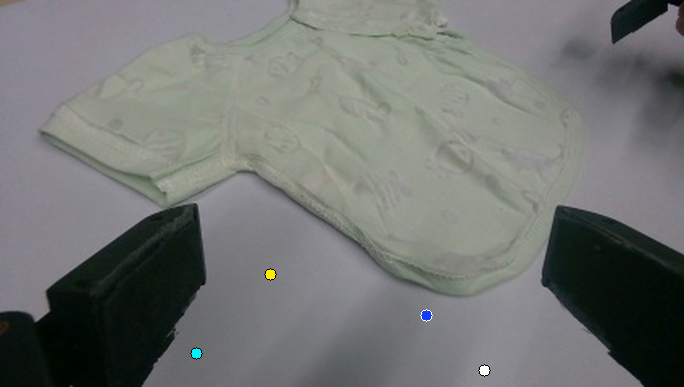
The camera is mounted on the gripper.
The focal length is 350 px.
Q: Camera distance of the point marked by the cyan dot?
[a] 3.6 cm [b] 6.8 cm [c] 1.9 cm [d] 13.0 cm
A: d
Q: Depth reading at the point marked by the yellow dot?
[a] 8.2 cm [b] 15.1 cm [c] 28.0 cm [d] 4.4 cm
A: b
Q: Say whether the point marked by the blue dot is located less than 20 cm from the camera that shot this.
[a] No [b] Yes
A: b
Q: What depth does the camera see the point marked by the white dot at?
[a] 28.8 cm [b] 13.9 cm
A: b
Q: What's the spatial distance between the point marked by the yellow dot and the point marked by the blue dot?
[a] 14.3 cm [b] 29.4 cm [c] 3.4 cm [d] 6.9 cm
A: d
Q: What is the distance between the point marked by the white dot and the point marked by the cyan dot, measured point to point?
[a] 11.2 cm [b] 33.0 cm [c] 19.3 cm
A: a
